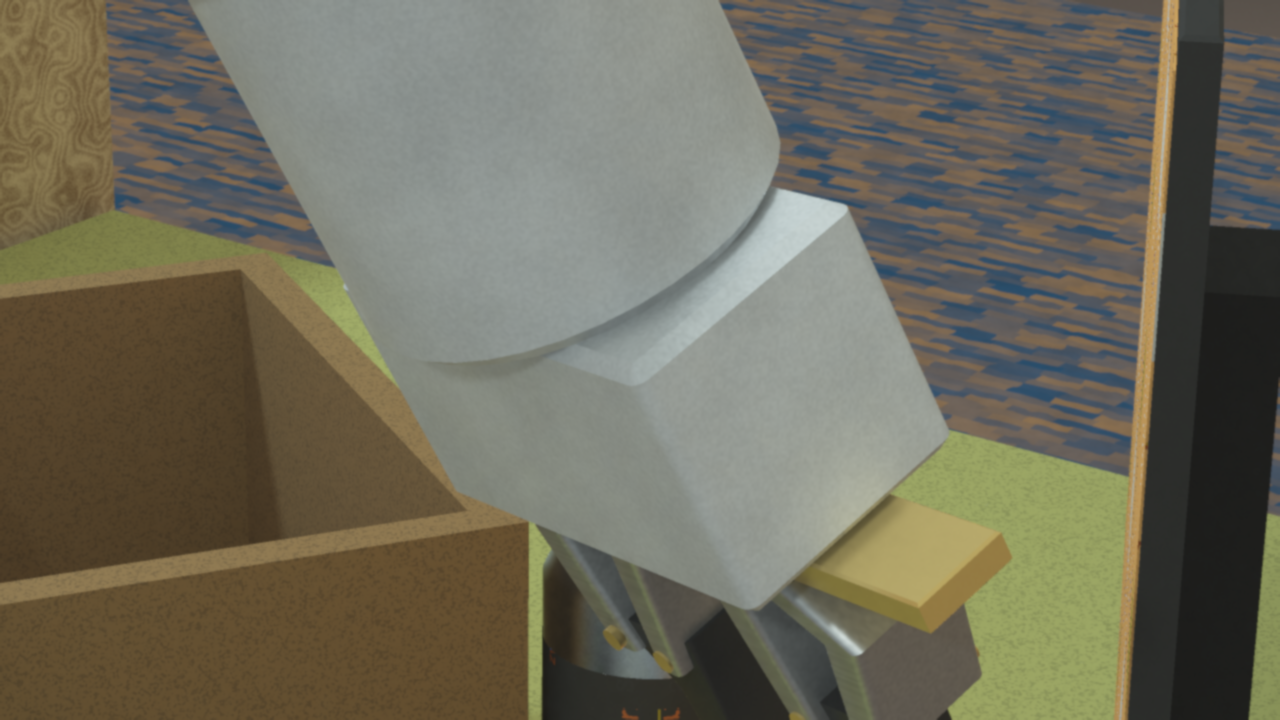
Input: Depth comparison between pixel (179, 701) and pixel (1020, 507): which is farther?
Output: pixel (1020, 507)
Input: What is the distance between the camera and pixel (387, 656) in mm? Just the number.
Output: 975
Input: Figure out whether pixel (1239, 218) or pixel (1072, 714) is nearer the camera.
Output: pixel (1072, 714)
Input: Need depth of pixel (813, 507) from the camera. (Unit: mm) Just the number.
Output: 501
Input: How far is pixel (547, 609) from me, looking through this camera in mm? Just the number.
Output: 1005
